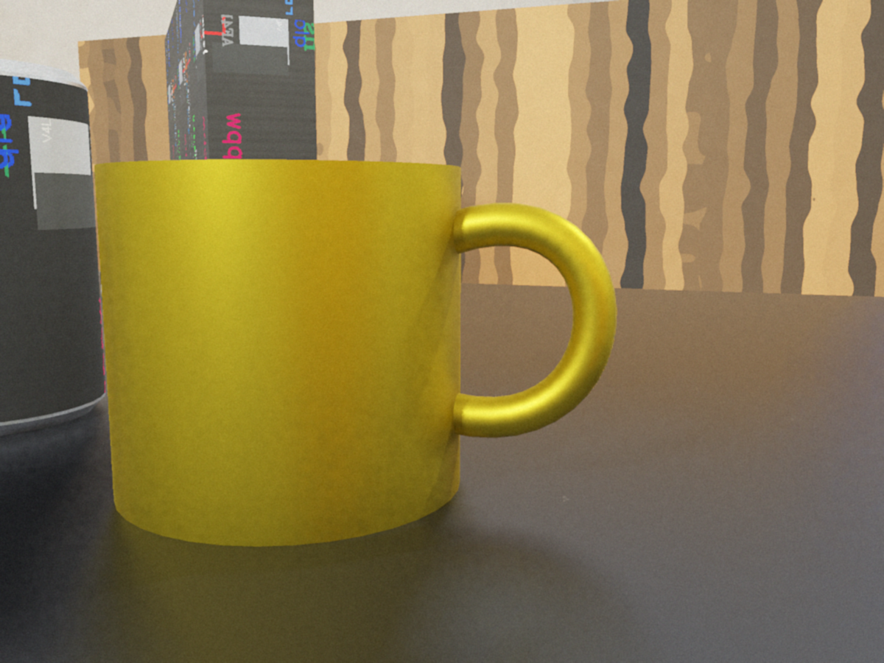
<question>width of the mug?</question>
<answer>roughly 0.077 m</answer>
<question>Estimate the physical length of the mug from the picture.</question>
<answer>roughly 0.113 m</answer>
